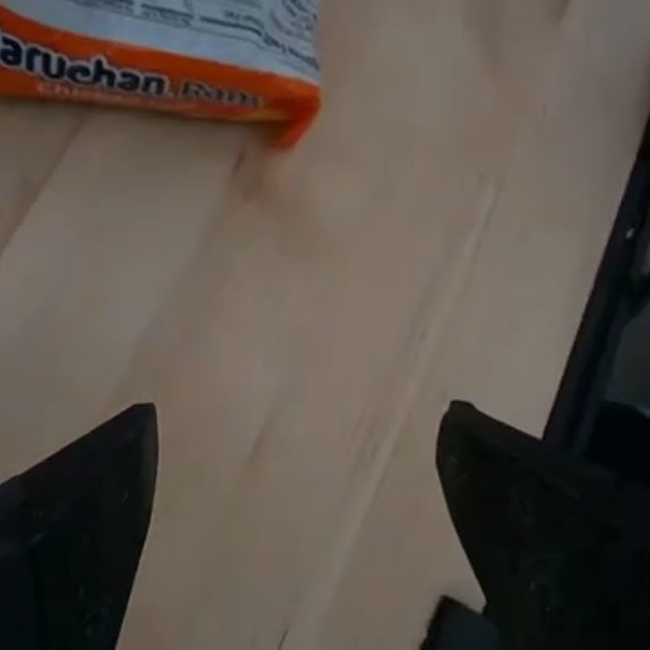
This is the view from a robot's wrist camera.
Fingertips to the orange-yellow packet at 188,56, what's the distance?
Something like 107 millimeters.
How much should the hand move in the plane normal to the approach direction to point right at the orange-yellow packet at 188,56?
Shift 27 millimeters left and 71 millimeters up.
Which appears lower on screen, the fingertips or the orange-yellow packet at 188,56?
In the 2D image, the fingertips appear lower than the orange-yellow packet at 188,56.
